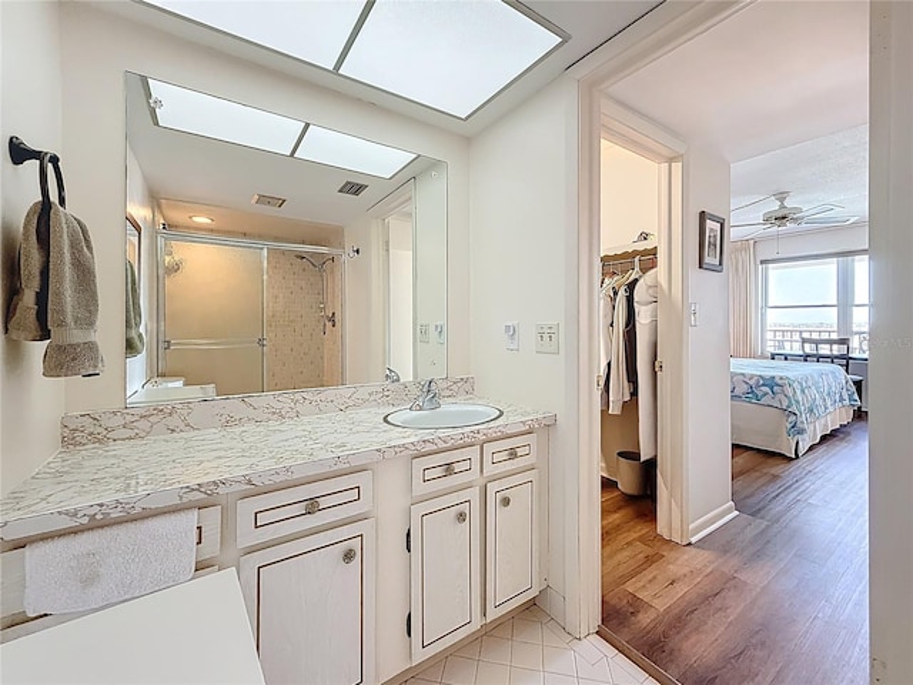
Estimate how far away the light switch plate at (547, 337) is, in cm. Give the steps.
Opposite edges: (547, 323), (547, 354)
Actual span ≈ 13.0 cm
Apparent span = 354 - 323 = 31 px
Focal length ≈ 390 px
Distance from the camera = focal length × actual span / apparent span = 390 × 13.0 / 31 = 163.5 cm
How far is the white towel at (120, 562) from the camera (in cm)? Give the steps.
Opposite edges: (25, 584), (196, 547)
Actual span ≈ 37.3 cm
Apparent span = √((196 - 25)² + (584 - 547)²) = 175 px
Distance from the camera = focal length × actual span / apparent span = 390 × 37.3 / 175 = 83.1 cm
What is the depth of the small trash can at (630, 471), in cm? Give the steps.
Opposite edges: (630, 450), (632, 496)
Actual span ≈ 31.1 cm
Apparent span = √((632 - 630)² + (496 - 450)²) = 46 px
Distance from the camera = focal length × actual span / apparent span = 390 × 31.1 / 46 = 263.7 cm
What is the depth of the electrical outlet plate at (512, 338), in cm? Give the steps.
Opposite edges: (511, 322), (512, 351)
Actual span ≈ 13.6 cm
Apparent span = √((512 - 511)² + (351 - 322)²) = 29 px
Distance from the camera = focal length × actual span / apparent span = 390 × 13.6 / 29 = 182.9 cm
